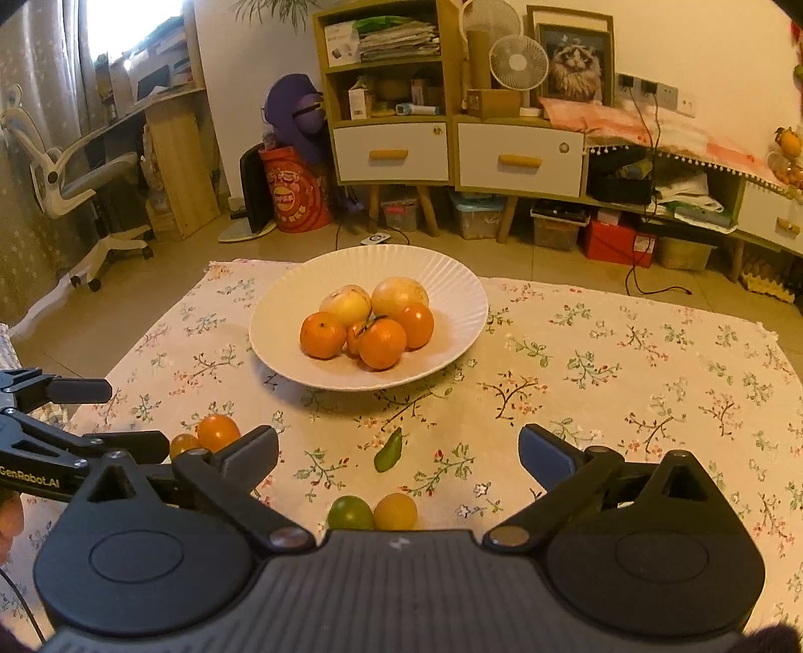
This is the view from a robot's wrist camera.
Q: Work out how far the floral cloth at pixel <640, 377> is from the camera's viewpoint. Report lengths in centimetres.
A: Roughly 27.2 centimetres from the viewpoint.
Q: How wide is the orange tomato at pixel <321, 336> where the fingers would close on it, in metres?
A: About 0.038 metres across.
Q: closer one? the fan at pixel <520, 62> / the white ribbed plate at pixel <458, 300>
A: The white ribbed plate is nearer.
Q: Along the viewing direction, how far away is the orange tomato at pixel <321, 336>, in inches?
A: The depth is 11.5 inches.
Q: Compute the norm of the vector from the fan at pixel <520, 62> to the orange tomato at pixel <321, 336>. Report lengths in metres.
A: My estimate is 1.063 metres.
